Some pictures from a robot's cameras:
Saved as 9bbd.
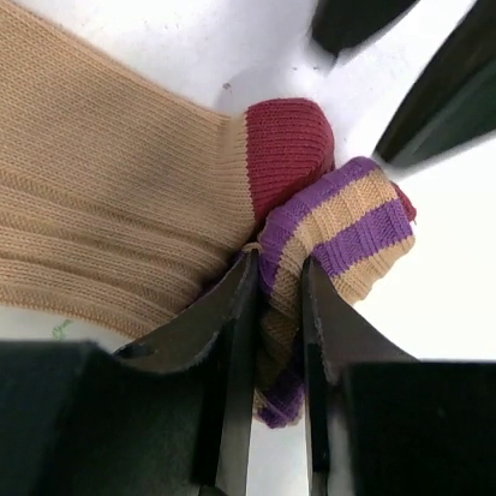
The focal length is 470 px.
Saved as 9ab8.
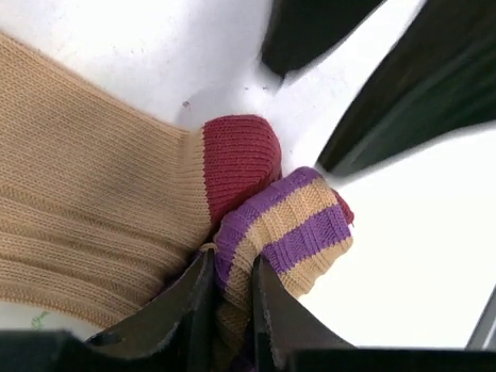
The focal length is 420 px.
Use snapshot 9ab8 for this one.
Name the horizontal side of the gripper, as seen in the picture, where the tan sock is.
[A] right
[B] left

B

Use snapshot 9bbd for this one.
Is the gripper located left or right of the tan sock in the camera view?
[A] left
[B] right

B

